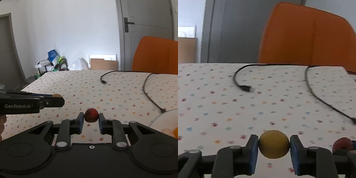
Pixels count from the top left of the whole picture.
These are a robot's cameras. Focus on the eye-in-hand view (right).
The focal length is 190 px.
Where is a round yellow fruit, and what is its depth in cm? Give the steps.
Position in the image: (274, 144)
Opposite edges: (274, 130), (274, 159)
Size in the image = 159 - 130 = 29 px
Real size ≈ 2.3 cm
Distance from the camera = focal length × real size / size in the image = 190 × 2.3 / 29 = 15.1 cm
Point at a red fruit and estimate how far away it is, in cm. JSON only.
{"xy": [342, 144], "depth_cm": 17.2}
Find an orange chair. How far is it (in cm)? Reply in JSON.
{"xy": [313, 39], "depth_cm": 70.8}
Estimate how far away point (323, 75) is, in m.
0.481
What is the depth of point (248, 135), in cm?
25.4
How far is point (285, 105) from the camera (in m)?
0.335
